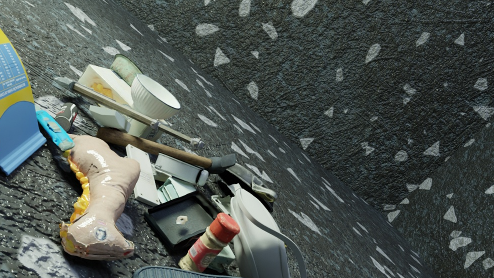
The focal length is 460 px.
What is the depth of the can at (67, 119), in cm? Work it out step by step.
Endpoints: (75, 105), (60, 126)
True size ≈ 4.6 cm
Apparent size = √((75 − 60)² + (126 − 105)²) = 26 px
Depth = focal length × true size ÷ apparent size = 460 × 4.6 ÷ 26 = 81.4 cm
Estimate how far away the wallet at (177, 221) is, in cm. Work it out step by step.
Endpoints: (161, 240), (210, 200)
True size ≈ 10.5 cm
Apparent size = √((210 − 161)² + (240 − 200)²) = 63 px
Depth = focal length × true size ÷ apparent size = 460 × 10.5 ÷ 63 = 76.7 cm
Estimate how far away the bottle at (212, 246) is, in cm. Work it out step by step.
Endpoints: (232, 217), (189, 270)
True size ≈ 10.4 cm
Apparent size = √((232 − 189)² + (270 − 217)²) = 68 px
Depth = focal length × true size ÷ apparent size = 460 × 10.4 ÷ 68 = 70.4 cm
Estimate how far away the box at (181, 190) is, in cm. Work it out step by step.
Endpoints: (166, 179), (230, 262)
True size ≈ 18.9 cm
Apparent size = √((230 − 166)² + (262 − 179)²) = 105 px
Depth = focal length × true size ÷ apparent size = 460 × 18.9 ÷ 105 = 82.8 cm
